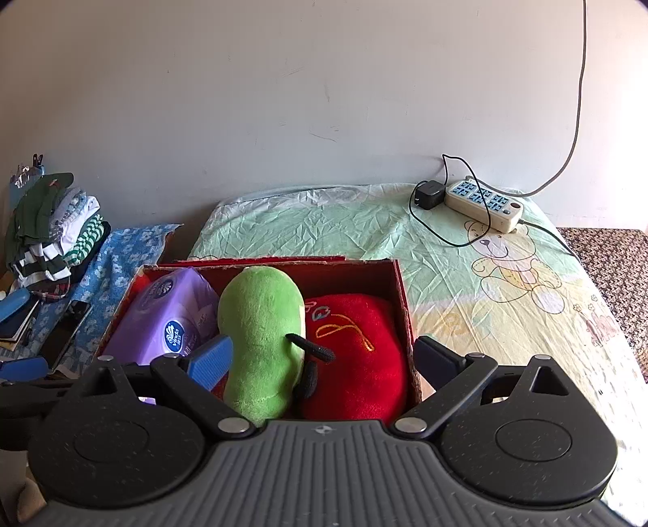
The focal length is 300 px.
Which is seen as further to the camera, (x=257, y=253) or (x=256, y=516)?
(x=257, y=253)

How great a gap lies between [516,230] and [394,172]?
29.9 cm

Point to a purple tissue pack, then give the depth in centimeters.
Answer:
[162,316], 22.2 centimeters

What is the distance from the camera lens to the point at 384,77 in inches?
20.19

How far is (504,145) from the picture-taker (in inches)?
23.13

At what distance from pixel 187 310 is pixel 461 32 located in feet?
2.195

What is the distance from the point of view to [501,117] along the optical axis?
544 millimetres

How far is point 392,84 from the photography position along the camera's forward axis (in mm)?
521

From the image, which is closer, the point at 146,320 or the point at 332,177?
the point at 146,320

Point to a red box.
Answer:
[399,280]

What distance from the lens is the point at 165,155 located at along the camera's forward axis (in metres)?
0.611

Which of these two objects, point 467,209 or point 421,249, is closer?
point 421,249

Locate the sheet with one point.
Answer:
[324, 219]

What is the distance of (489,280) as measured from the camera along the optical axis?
1.434 ft

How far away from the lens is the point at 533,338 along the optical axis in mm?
344

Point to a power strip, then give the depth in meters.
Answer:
[484,205], 0.541 meters

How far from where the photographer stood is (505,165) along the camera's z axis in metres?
0.621

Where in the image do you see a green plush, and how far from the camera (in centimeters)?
[259, 324], 21.5 centimeters

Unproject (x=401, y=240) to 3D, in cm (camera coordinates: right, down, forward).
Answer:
(13.7, -4.2, 52.6)

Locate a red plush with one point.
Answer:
(361, 357)

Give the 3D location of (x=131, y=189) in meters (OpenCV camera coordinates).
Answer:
(-0.510, -0.196, 0.662)

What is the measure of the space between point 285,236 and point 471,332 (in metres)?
0.361

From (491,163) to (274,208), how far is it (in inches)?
20.52
